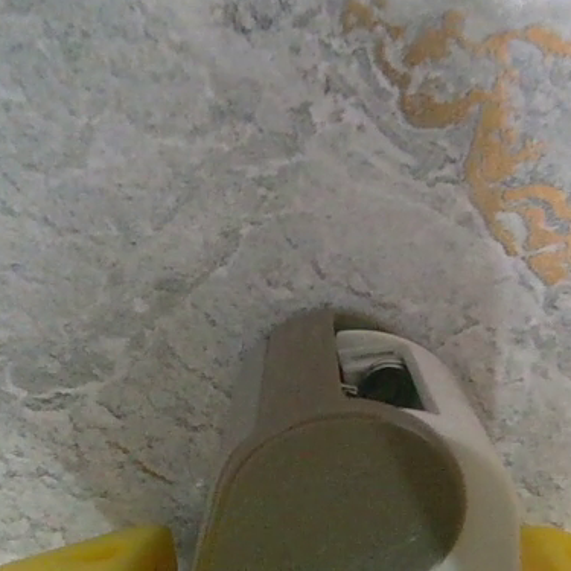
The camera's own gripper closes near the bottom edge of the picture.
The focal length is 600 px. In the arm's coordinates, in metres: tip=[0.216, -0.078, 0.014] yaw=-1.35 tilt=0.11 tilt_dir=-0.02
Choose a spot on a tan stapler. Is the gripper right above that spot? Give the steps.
Tan stapler: pixel (340, 501)
Where the gripper would land: (340, 559)
Offset right in the image ≈ -0.001 m
Offset up in the image ≈ 0.029 m
Image right, in the arm's axes = (cos(yaw), sin(yaw)) = (cos(-1.35), sin(-1.35)) = (0.219, -0.976)
Image up, in the arm's axes = (-sin(yaw), cos(yaw)) = (0.976, 0.219)
Move = offset right · image right + offset up · image up = -0.001 · (0.219, -0.976) + 0.029 · (0.976, 0.219) = (0.028, 0.007) m
Target = tip + move = (0.216, -0.078) + (0.028, 0.007) = (0.244, -0.071) m
Length of the move = √(0.028² + 0.007²) = 0.029 m
Lined up (within 0.02 m)? 0.029 ≥ 0.02, so no
